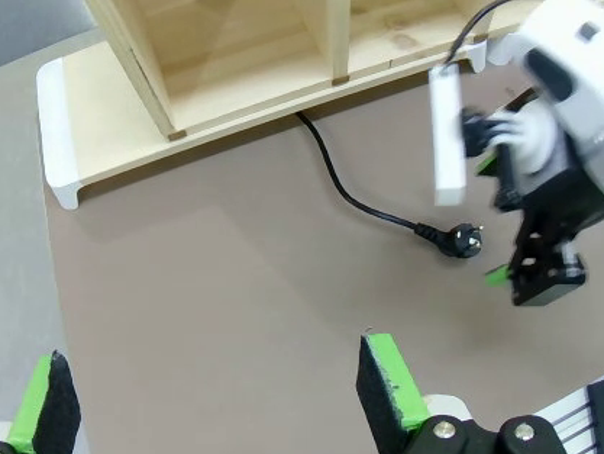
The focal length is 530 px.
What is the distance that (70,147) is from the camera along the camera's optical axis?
0.56 meters

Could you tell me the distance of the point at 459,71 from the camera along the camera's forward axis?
2.081 feet

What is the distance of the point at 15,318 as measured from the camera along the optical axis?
142.2cm

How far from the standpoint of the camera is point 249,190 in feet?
1.95

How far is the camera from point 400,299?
0.55 meters

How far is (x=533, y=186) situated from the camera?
0.928 feet

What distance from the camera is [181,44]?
0.58m

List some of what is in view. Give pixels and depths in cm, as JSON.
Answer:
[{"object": "plug", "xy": [459, 240], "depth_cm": 52.9}]

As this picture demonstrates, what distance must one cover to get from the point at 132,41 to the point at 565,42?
0.33m

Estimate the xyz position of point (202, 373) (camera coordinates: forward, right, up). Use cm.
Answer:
(53.0, -10.2, -15.5)

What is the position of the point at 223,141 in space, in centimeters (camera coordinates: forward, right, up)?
(61.6, -9.3, 10.2)

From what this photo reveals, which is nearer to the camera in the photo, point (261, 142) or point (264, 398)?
point (264, 398)

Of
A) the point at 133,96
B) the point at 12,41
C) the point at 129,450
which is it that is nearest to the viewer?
the point at 129,450

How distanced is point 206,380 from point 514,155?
387 mm

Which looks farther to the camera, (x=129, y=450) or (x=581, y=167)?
(x=129, y=450)

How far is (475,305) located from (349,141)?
235 mm

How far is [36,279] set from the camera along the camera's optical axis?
1.46 m

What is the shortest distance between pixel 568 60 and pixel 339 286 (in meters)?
0.37
